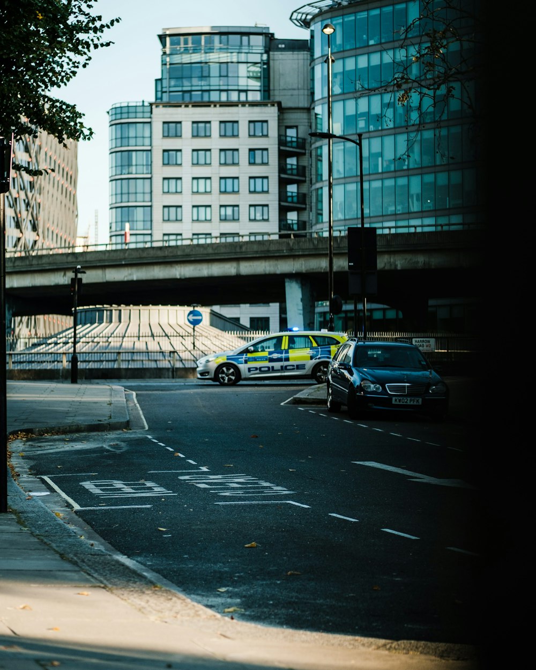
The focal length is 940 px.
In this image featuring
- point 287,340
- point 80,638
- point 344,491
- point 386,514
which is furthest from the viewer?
point 287,340

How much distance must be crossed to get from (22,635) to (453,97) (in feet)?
13.7

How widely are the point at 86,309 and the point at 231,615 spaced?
53215 mm

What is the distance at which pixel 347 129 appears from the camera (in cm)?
6925

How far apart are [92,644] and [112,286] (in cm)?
5549

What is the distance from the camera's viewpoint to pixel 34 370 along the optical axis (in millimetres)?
41406

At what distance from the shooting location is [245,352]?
31984 mm

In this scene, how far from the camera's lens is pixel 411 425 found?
1783 cm

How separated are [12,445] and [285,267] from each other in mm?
39944

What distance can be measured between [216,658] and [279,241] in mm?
49647

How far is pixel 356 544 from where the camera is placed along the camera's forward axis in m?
6.47

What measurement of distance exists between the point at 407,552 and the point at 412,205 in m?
63.7

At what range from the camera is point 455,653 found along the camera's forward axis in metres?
3.59

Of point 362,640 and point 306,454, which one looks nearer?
point 362,640

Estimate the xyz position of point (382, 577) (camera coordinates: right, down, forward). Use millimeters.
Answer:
(664, 1397, 5426)

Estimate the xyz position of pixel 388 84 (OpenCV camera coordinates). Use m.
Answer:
(1.99, -4.15, 15.57)

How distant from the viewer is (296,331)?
108ft

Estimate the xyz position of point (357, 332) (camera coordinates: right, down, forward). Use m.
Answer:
(3.76, -0.12, 39.31)

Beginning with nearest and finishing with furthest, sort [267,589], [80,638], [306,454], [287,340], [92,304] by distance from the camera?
[80,638] < [267,589] < [306,454] < [287,340] < [92,304]

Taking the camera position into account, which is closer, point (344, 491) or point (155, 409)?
point (344, 491)

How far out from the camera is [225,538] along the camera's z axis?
22.3 feet

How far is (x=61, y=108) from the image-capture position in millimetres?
19625

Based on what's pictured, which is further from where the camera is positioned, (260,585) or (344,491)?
(344,491)
